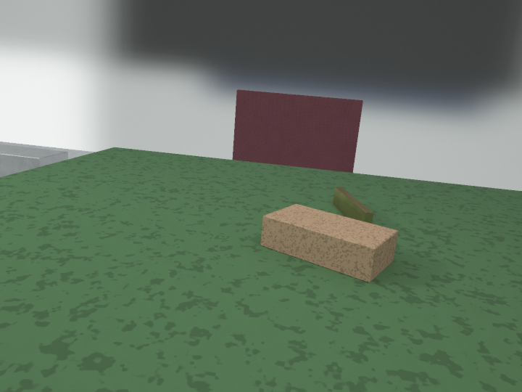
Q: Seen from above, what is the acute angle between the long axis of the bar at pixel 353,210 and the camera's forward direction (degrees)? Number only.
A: 8
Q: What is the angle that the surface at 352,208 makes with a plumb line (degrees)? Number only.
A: 1
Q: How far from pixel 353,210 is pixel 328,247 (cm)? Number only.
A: 13.7
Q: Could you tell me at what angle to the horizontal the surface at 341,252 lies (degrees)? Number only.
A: 90
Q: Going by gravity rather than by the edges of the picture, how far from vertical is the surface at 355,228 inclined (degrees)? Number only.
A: 90
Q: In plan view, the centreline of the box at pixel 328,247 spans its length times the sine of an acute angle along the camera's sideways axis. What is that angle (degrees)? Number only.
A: 56
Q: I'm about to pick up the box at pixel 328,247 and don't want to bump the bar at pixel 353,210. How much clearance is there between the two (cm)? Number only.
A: 5.0
